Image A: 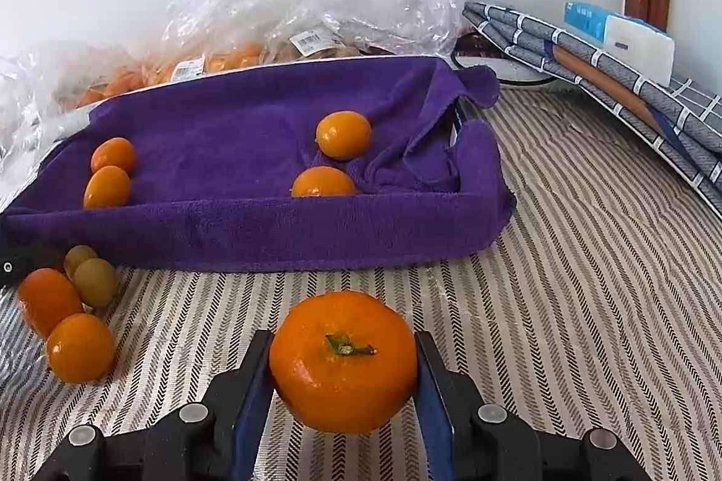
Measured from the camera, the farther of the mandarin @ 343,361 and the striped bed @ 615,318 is the striped bed.
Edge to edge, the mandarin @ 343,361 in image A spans 4 cm.
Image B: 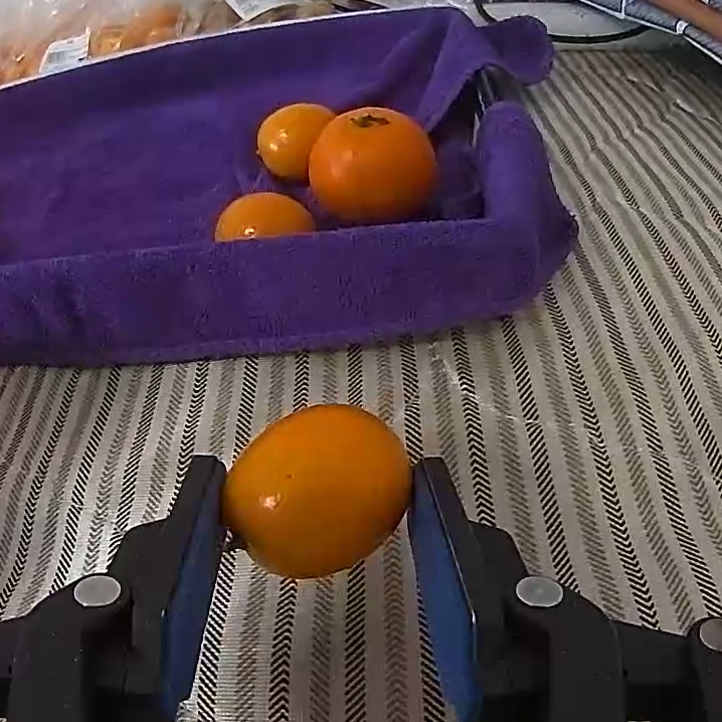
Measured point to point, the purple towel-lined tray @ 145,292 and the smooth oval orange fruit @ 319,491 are 10 cm apart.
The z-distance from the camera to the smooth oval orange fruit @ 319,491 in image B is 10 cm.
